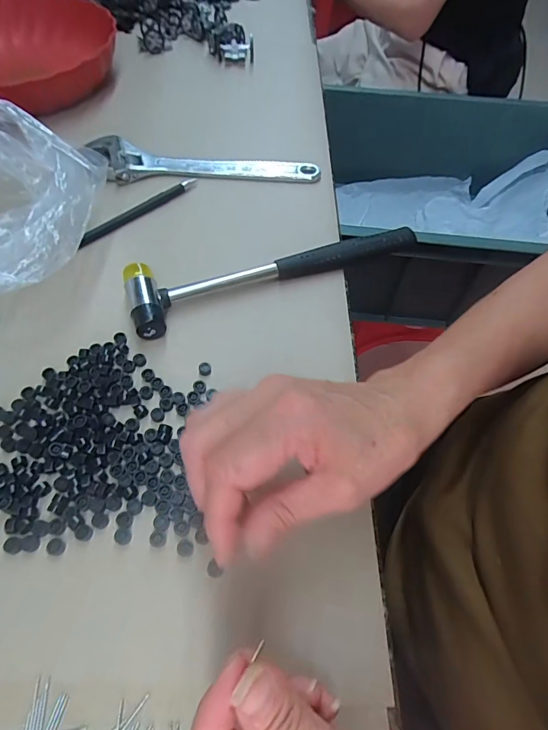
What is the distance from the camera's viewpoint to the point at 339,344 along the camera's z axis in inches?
12.80

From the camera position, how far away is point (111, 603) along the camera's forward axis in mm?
228

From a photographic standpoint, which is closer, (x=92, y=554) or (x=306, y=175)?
(x=92, y=554)

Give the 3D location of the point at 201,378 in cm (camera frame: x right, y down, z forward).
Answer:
(-5.2, 1.0, 30.2)

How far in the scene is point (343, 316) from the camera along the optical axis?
13.35 inches

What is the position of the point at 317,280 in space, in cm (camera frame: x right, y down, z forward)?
(3.7, -7.2, 35.8)

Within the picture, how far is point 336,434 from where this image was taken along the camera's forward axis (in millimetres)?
186

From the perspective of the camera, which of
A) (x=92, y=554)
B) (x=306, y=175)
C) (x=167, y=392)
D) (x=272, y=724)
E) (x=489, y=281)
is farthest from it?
(x=489, y=281)

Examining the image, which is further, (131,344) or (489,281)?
(489,281)

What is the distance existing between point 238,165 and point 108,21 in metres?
0.286

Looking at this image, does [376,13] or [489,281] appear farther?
[376,13]

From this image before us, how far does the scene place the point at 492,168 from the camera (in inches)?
29.24

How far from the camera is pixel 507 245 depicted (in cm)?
48.4

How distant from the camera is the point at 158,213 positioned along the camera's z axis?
1.308ft

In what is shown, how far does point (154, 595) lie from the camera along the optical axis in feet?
0.757

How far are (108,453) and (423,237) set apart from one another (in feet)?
1.349

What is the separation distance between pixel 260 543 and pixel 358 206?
0.720m

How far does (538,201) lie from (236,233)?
578 mm

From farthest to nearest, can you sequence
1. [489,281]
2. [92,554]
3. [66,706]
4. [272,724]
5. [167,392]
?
[489,281], [167,392], [92,554], [66,706], [272,724]

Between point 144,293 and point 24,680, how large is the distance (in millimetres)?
238

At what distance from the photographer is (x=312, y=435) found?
7.17 inches

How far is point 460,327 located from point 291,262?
141 mm

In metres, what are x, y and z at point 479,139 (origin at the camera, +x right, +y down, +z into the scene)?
(0.345, -0.379, 0.703)
